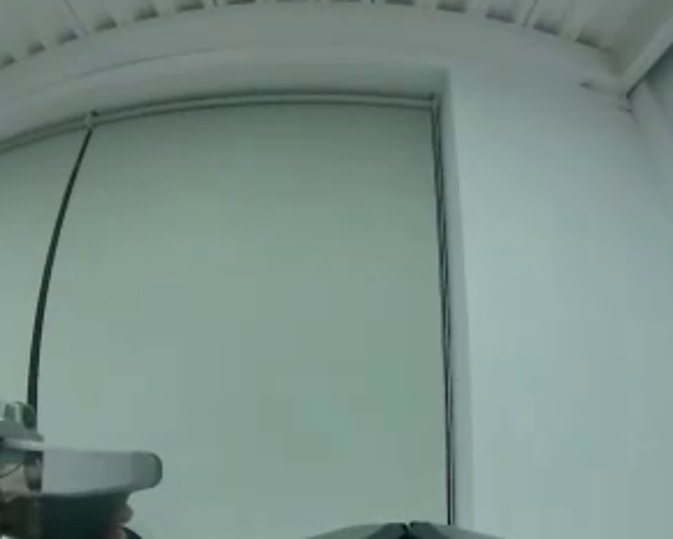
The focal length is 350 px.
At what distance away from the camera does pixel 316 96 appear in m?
1.60

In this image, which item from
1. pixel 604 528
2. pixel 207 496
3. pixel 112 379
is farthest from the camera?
pixel 112 379

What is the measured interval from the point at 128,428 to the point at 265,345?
61.3 centimetres

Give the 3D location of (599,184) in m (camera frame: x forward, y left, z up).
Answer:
(1.192, -1.028, 0.397)

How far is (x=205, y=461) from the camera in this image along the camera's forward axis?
1098 millimetres

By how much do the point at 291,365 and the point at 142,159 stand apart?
3.853 feet

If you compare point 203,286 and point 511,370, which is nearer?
point 511,370

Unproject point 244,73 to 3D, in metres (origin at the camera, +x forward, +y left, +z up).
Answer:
(1.539, 0.417, 0.867)

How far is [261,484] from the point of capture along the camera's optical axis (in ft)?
3.46

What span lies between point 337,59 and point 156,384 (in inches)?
57.03

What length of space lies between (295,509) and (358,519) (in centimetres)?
21.8

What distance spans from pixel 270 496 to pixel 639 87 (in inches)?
94.64

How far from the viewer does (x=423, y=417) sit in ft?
3.61

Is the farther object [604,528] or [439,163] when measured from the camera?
[439,163]

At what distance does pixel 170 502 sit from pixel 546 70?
2.36 meters

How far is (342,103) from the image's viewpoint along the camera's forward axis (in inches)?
63.32

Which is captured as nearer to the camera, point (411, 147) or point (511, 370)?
point (511, 370)

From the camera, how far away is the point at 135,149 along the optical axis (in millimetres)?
1608

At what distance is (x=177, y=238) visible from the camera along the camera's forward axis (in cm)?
141.2

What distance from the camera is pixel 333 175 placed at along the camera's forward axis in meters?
1.47

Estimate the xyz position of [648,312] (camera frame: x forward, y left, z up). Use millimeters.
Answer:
(979, -1135, -101)

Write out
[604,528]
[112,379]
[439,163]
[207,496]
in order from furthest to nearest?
[439,163], [112,379], [207,496], [604,528]

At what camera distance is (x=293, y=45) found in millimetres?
1450
